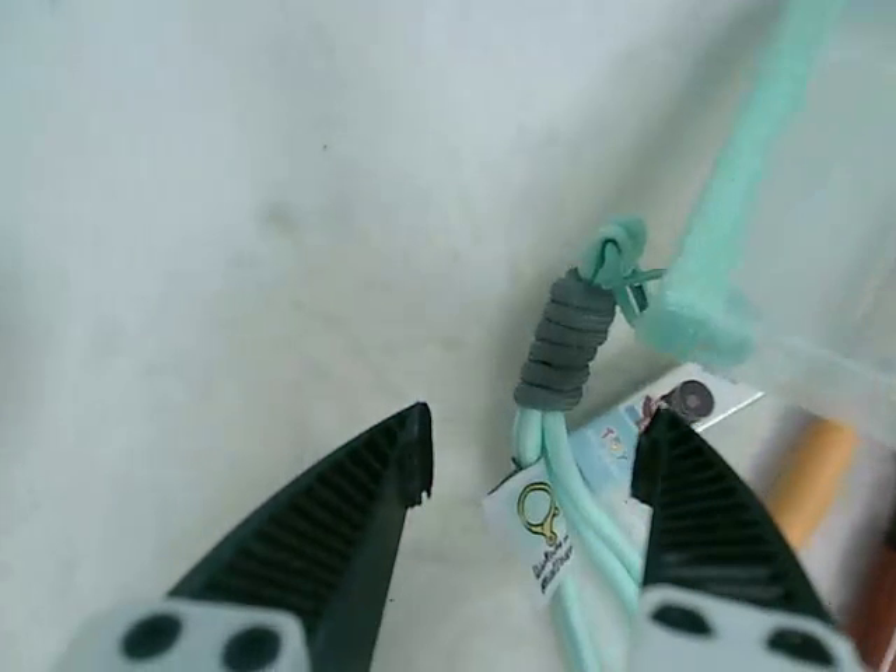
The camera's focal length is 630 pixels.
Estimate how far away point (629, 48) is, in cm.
18.9
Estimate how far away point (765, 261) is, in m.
0.175
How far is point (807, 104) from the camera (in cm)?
17.6
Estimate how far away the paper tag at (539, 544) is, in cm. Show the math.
True size ≈ 3.3 cm
Endpoints: (508, 477), (557, 584)
Size in the image = √((557 - 508)² + (584 - 477)²) = 118 px
Distance from the camera = focal length · true size / size in the image = 630 · 3.3 / 118 = 17.6 cm
